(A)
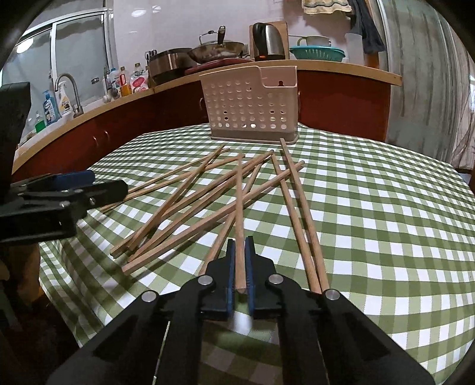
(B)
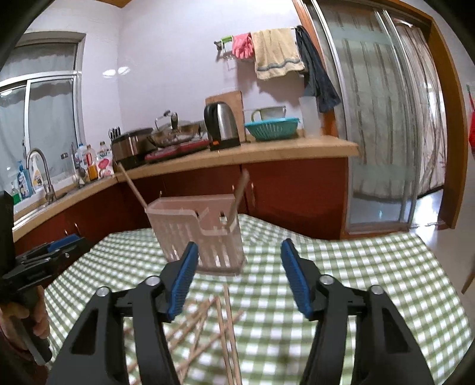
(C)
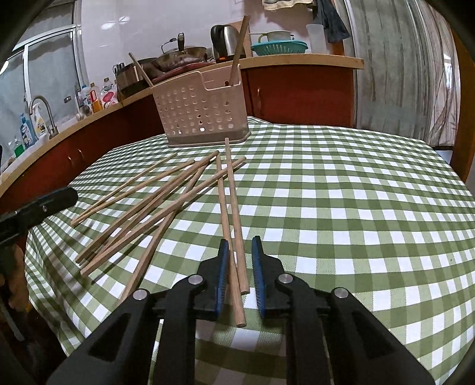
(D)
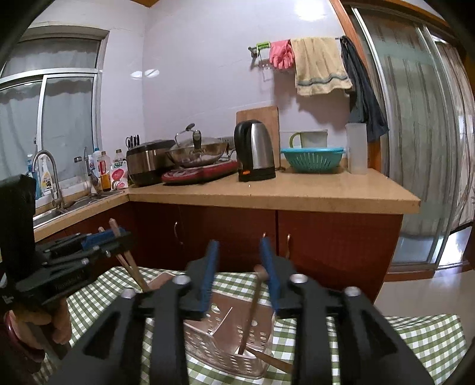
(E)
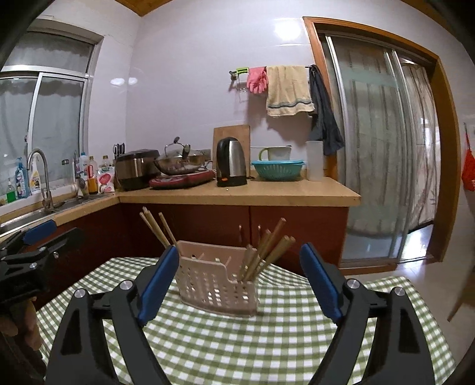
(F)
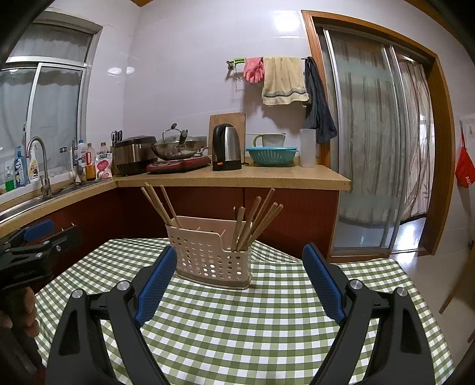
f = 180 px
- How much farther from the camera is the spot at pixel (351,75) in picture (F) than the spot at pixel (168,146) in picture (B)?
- 5.7 inches
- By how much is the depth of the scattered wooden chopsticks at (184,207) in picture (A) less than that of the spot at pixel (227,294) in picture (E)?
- 4.8 inches
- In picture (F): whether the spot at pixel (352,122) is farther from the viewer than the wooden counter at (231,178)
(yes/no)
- yes
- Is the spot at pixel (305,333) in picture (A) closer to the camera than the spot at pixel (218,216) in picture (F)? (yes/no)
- yes
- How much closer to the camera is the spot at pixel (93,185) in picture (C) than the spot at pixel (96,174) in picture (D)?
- 24.9 inches
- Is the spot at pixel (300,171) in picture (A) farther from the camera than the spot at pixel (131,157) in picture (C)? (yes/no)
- no
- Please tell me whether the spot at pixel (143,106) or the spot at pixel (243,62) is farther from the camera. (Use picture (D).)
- the spot at pixel (143,106)
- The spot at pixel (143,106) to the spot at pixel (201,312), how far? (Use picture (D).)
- approx. 70.5 inches
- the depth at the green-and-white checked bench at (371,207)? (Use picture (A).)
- approx. 6.3 inches
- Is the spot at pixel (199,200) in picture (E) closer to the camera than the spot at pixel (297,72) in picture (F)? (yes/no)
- yes
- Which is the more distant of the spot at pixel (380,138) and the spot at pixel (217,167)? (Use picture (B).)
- the spot at pixel (380,138)
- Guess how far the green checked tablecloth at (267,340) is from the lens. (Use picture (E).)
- approx. 10.5 inches
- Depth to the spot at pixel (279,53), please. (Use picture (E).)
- approx. 37.7 inches
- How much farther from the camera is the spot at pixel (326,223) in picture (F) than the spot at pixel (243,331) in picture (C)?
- 22.6 inches
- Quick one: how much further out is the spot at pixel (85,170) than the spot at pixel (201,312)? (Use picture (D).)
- approx. 36.1 inches
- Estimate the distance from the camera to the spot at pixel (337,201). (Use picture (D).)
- approx. 15.6 inches
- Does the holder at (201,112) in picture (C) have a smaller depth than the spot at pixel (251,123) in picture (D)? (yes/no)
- yes
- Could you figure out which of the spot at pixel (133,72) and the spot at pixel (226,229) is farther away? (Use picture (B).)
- the spot at pixel (133,72)
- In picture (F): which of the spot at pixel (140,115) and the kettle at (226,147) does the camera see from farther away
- the spot at pixel (140,115)
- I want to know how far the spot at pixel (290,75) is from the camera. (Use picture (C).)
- approx. 19.4 inches
